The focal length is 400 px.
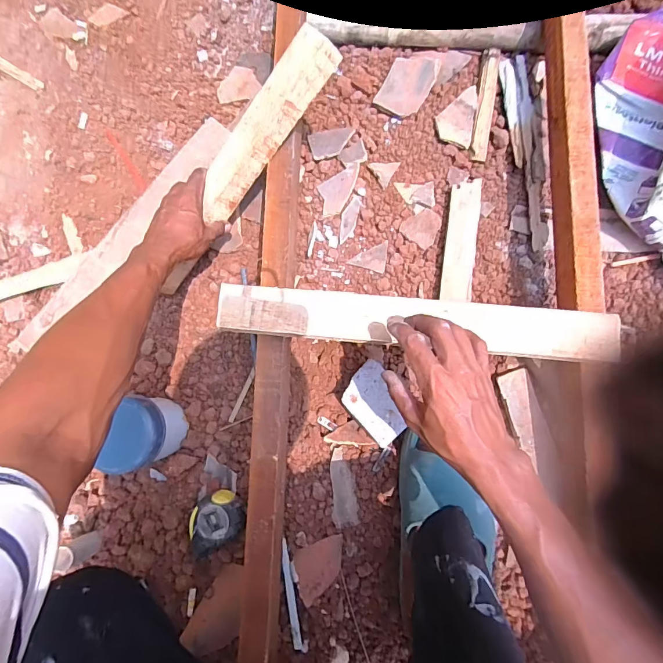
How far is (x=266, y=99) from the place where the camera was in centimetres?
50.7

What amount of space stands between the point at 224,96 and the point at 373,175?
11.58 inches

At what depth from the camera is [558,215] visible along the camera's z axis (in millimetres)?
536

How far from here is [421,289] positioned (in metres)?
0.60

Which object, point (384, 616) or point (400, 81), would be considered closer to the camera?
point (384, 616)

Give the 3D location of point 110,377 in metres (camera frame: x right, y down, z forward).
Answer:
(-0.179, 0.037, 0.322)

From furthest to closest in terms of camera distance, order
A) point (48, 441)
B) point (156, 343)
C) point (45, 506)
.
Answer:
point (156, 343) → point (48, 441) → point (45, 506)

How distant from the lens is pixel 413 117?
0.66 metres

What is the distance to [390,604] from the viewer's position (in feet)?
1.76

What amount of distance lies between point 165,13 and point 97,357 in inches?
28.34

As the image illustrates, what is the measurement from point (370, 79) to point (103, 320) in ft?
1.93

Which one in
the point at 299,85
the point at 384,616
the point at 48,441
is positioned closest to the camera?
the point at 48,441

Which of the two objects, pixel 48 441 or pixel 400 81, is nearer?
pixel 48 441

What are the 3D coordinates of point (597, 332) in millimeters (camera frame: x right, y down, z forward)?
(293, 2, 438)

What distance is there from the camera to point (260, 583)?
18.12 inches

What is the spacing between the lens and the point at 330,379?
602 mm

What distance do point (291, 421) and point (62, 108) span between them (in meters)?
0.68

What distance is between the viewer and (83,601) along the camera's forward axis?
373 mm

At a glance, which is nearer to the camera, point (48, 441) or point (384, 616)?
point (48, 441)

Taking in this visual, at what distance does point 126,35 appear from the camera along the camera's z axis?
0.71 m

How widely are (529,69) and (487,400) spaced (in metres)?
0.60

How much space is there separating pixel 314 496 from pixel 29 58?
36.00 inches

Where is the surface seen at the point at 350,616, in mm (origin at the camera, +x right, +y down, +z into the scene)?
(26, 387, 539)
